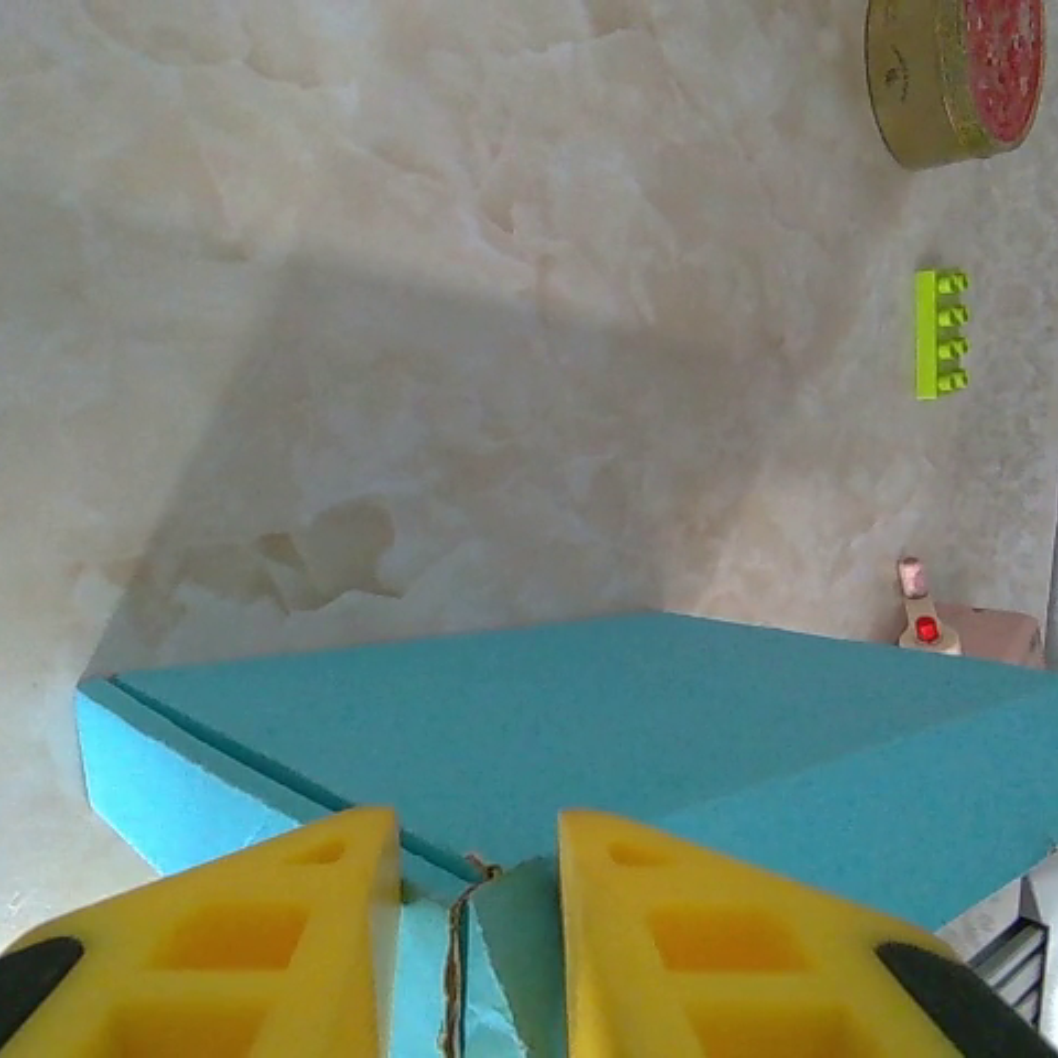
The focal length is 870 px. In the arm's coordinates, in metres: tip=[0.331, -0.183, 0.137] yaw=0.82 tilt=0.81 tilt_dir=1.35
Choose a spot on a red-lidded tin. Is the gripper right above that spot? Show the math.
Red-lidded tin: at (955, 67)
Where the gripper would land: (475, 852)
Gap right in the image ≈ 0.335 m
Gap up in the image ≈ 0.210 m
Image right, in the arm's axes = (cos(yaw), sin(yaw)) = (cos(0.82), sin(0.82)) = (0.682, 0.731)
Image up, in the arm's axes = (-sin(yaw), cos(yaw)) = (-0.731, 0.682)
Move = gap right × image right + gap up × image up = 0.335 × (0.682, 0.731) + 0.210 × (-0.731, 0.682) = (0.075, 0.388) m
New position = tip + move = (0.331, -0.183) + (0.075, 0.388) = (0.406, 0.205) m
Length of the move = √(0.075² + 0.388²) = 0.395 m
Lined up (within 0.02 m)? 0.395 ≥ 0.02, so no
